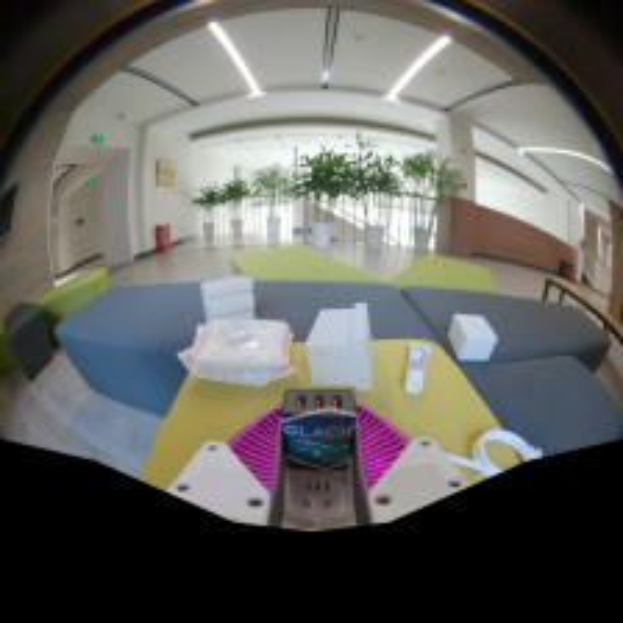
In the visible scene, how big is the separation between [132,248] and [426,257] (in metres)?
4.461

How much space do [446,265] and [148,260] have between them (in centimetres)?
447.1

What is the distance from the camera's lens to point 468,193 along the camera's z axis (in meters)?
3.547

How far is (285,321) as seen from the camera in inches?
22.68

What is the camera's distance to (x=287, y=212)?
5.315 metres

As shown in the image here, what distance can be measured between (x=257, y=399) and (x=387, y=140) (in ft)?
21.061

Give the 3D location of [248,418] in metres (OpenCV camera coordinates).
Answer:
(-0.072, 0.123, 0.253)

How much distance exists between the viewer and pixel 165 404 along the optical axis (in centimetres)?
59.6

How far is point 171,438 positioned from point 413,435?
272 mm

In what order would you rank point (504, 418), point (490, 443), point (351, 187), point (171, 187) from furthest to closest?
point (171, 187) → point (351, 187) → point (504, 418) → point (490, 443)

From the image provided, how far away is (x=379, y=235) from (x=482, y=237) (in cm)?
240.8

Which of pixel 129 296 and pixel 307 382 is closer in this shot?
pixel 307 382

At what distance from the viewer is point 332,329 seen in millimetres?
315

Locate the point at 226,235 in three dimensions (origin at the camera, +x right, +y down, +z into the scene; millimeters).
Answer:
(-2122, -1891, 5603)

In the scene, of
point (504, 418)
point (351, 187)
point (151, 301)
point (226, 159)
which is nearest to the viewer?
point (504, 418)

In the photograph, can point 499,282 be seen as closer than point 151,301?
No

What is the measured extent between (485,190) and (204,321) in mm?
6614

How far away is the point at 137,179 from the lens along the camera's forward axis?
9.979ft

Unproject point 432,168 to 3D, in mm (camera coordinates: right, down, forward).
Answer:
(2036, -2411, 3203)

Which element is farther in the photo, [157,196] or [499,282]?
[157,196]

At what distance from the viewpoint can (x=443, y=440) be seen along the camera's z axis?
0.212 meters

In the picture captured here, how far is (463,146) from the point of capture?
3.137 metres

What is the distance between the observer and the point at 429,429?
0.756 feet
